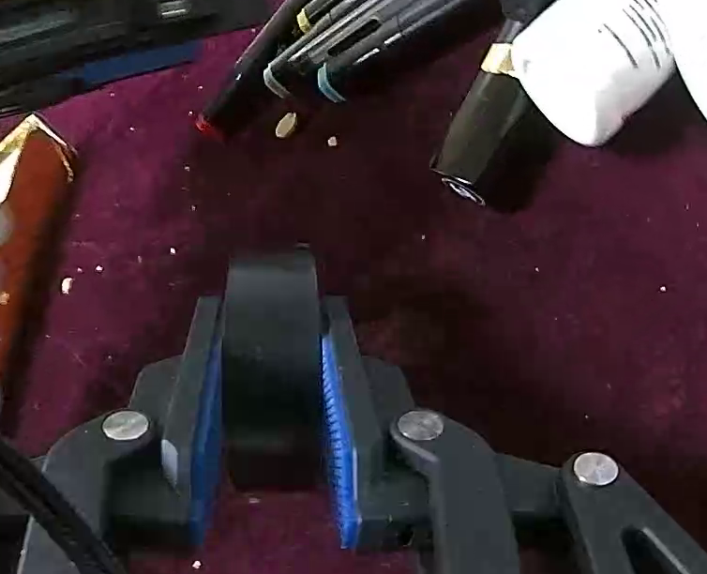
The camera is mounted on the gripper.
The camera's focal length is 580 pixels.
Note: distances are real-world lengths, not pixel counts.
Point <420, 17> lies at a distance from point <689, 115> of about 98 mm.
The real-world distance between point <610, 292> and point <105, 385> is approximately 204 mm.
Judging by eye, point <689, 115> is 120 mm from the camera.
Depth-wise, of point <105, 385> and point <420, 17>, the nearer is point <420, 17>.
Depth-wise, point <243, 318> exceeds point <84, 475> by 36 mm.
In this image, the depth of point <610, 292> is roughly 123 mm.
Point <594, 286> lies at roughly 126 mm from the camera.
